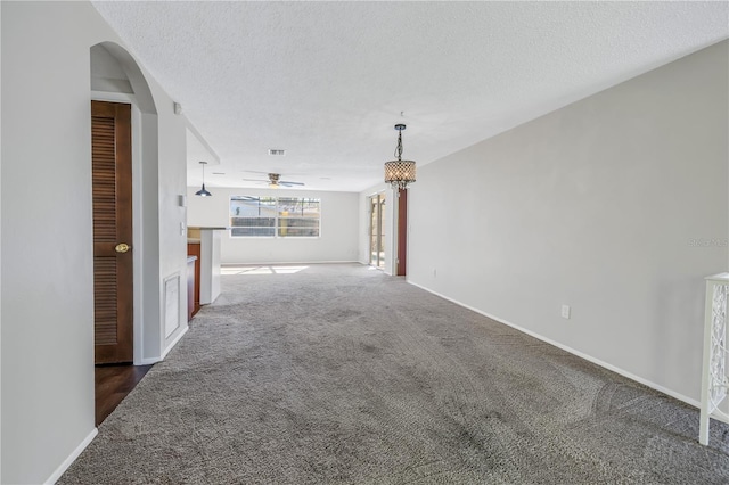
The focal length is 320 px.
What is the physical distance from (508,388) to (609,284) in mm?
1302

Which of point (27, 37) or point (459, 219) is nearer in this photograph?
point (27, 37)

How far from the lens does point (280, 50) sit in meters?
2.20

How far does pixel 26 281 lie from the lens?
127cm

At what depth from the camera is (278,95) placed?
2.95 meters

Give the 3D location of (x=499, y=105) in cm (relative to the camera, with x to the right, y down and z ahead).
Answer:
(130, -132, 311)

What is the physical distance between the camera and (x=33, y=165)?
4.28 ft

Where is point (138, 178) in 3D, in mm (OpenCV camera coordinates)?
(-1840, -524, 2639)

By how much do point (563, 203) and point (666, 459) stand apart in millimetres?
2161

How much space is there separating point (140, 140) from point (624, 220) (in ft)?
13.0

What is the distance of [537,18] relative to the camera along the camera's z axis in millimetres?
1828

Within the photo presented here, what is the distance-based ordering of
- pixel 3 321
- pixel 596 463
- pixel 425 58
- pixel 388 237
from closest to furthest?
1. pixel 3 321
2. pixel 596 463
3. pixel 425 58
4. pixel 388 237

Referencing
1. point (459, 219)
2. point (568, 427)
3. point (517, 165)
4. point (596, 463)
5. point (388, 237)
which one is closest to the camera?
point (596, 463)

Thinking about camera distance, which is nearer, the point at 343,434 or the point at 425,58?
the point at 343,434

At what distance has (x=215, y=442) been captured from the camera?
1.75 meters

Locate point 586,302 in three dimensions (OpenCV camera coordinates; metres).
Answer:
(2.01, 0.54, 2.94)

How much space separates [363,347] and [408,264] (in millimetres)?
3858

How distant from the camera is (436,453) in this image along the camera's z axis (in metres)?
1.67

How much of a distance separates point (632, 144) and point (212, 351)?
3991mm

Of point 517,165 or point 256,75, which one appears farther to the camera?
point 517,165

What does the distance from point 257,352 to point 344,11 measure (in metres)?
2.74

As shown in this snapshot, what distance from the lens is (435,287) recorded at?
18.7 ft

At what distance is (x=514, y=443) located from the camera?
175cm
